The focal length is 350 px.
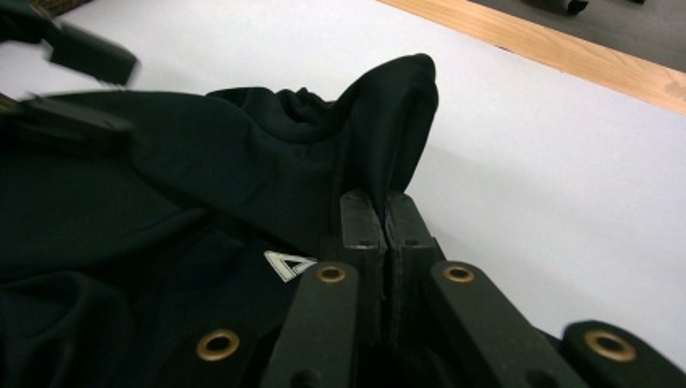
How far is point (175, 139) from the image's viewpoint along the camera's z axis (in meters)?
0.18

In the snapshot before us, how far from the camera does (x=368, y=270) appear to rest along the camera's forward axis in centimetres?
8.0

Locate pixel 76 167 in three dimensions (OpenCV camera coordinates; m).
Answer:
(-0.133, -0.013, 0.175)

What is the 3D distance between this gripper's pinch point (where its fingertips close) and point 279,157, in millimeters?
87

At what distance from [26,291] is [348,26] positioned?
284 mm

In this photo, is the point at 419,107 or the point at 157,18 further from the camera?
the point at 157,18

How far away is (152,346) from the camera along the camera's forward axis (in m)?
0.12

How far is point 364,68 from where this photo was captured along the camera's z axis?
0.28 meters

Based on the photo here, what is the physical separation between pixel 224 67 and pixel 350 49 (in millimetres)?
102

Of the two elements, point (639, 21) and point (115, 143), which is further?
point (639, 21)

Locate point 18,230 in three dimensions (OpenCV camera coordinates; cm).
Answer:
(-15.0, 1.7, 16.2)

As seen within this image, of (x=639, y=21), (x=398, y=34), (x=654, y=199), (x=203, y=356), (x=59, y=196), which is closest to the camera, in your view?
(x=203, y=356)

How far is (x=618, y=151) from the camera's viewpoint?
23.3 cm

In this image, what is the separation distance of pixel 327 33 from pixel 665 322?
0.967ft

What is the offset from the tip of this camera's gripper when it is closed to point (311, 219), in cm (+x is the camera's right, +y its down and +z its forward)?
(-2.3, 0.5, 5.3)

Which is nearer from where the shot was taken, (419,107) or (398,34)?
(419,107)

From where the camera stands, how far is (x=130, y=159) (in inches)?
7.11

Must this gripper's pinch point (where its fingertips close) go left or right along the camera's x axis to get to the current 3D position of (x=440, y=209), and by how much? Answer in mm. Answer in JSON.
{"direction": "right", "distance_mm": 49}

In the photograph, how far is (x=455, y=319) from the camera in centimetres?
5.8

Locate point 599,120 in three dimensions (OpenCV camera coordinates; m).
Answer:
(0.183, -0.052, 0.248)

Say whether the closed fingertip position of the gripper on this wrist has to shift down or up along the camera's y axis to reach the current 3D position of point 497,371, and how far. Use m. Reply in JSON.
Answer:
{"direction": "down", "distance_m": 0.017}

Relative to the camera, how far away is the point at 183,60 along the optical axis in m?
0.28

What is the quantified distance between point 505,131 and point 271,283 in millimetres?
188

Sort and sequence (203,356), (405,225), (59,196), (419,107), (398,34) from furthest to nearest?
(398,34) > (59,196) > (419,107) > (405,225) > (203,356)

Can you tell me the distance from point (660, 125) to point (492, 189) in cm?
14.5

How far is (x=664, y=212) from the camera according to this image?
0.21 metres

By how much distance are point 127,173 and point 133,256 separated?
0.05 metres
